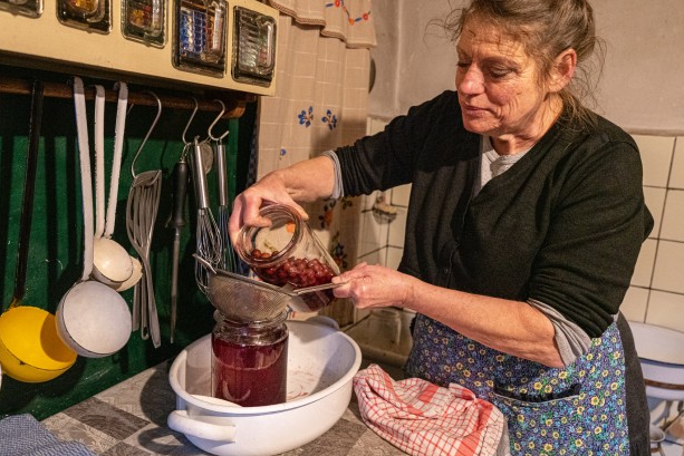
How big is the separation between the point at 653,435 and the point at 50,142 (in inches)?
70.3

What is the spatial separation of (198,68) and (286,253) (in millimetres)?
323

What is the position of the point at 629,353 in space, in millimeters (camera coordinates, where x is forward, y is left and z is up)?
(1057, -562, -246)

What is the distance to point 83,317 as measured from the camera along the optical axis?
2.51 ft

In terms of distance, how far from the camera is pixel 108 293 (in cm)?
82

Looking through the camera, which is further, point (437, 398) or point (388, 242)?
point (388, 242)

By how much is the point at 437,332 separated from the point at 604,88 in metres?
1.26

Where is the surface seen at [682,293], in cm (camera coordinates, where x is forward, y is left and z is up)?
(174, -109, -21)

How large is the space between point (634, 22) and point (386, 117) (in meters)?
0.88

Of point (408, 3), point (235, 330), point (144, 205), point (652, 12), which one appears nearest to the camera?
point (235, 330)

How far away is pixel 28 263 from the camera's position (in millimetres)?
821

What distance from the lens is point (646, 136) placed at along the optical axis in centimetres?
173

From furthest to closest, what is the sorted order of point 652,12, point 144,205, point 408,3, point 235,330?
1. point 408,3
2. point 652,12
3. point 144,205
4. point 235,330

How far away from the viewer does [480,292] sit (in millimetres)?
931

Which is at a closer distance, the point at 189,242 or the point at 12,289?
the point at 12,289

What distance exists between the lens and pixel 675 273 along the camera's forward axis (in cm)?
174

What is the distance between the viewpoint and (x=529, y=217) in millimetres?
885

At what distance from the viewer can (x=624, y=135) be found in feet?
2.94

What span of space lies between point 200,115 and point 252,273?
14.1 inches

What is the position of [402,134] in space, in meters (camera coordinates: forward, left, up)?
(1.12, -0.13, 0.20)

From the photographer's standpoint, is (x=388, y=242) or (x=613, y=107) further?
(x=388, y=242)

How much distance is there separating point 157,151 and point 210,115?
6.4 inches

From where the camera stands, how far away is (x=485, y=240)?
0.91 metres
